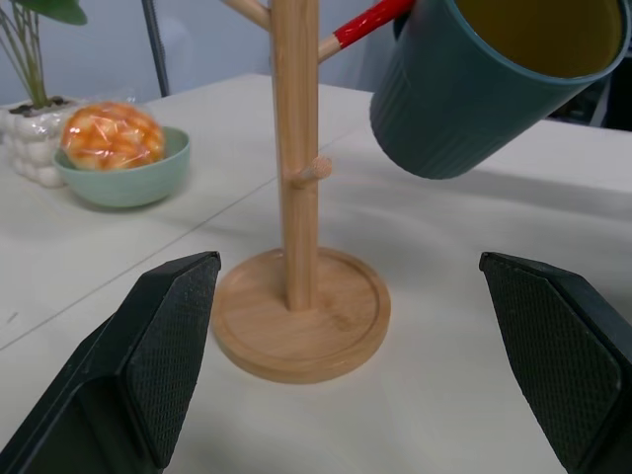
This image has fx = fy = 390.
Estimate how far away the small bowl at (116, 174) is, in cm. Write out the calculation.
Real size ≈ 11.9 cm
Edge pixels: (68, 185), (189, 158)
Apparent size = sqrt((189 - 68)^2 + (185 - 158)^2) = 124 px
Distance = focal length * real size / apparent size = 390 * 11.9 / 124 = 37.4 cm
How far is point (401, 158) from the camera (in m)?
0.239
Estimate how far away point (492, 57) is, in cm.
15.2
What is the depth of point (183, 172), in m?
0.409
